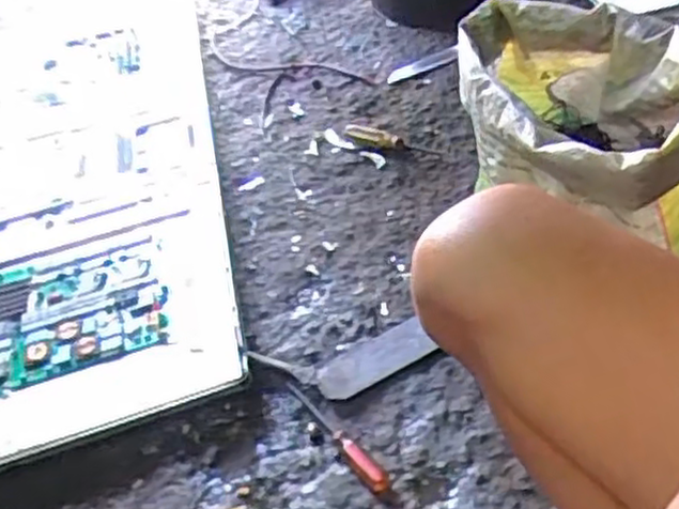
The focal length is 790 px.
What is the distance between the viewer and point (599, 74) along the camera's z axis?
0.889 m

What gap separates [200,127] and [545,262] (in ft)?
3.177

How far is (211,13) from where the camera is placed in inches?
64.25

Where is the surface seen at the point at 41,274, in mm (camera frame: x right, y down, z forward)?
(-389, 23, 1141)

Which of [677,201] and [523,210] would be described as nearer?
[523,210]

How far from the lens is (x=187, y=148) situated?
1.281 metres

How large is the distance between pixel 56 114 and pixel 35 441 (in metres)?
0.642

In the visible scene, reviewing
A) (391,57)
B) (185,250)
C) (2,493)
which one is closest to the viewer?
(2,493)

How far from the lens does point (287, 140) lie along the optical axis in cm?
126.5

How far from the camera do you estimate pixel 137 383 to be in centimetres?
99.0

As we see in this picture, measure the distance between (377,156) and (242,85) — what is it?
0.377 meters

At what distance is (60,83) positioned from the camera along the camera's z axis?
147.7cm

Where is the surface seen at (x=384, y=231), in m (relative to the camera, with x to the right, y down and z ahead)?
(0.065, -0.033, 1.087)

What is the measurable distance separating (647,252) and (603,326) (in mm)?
52

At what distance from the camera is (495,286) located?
1.425 feet

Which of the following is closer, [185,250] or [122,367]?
[122,367]

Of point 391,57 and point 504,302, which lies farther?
point 391,57

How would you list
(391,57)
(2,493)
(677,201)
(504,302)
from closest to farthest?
(504,302), (677,201), (2,493), (391,57)

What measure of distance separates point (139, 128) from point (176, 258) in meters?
0.324

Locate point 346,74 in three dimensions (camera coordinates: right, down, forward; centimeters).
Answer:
(1.7, -31.4, 137.3)

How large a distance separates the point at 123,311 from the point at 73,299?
0.087m

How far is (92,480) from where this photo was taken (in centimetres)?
98.1

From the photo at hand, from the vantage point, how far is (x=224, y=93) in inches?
56.15
